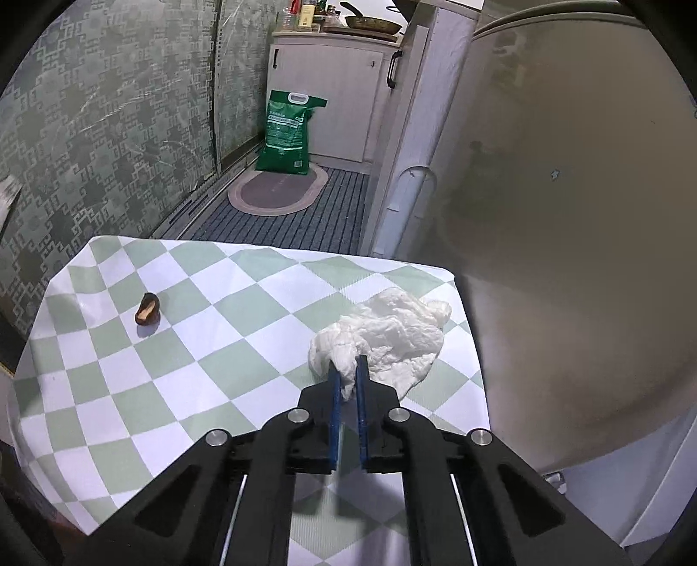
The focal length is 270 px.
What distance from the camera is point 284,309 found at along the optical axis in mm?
149

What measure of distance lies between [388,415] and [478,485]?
1.40 inches

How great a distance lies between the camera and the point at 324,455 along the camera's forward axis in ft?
0.21

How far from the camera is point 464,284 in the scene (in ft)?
0.63

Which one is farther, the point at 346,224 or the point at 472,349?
the point at 346,224

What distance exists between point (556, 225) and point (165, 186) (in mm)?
877

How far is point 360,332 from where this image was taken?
0.12 meters

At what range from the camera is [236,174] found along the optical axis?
1044 mm

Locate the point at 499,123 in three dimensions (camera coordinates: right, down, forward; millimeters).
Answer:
(119, -133, 151)

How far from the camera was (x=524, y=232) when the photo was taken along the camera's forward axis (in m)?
0.12

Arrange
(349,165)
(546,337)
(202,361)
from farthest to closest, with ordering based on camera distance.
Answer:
(349,165)
(202,361)
(546,337)

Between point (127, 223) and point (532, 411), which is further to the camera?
point (127, 223)

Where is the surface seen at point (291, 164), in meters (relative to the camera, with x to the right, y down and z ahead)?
(-0.268, -0.616, 1.147)

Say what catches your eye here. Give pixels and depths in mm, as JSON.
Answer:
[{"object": "crumpled tissue", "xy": [392, 335], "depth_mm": 124}, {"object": "checkered bench", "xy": [174, 357], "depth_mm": 124}]

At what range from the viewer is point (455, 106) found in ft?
0.88

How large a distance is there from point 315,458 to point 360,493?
5.1cm

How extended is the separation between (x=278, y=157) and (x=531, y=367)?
128.5 cm

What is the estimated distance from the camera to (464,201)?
220mm
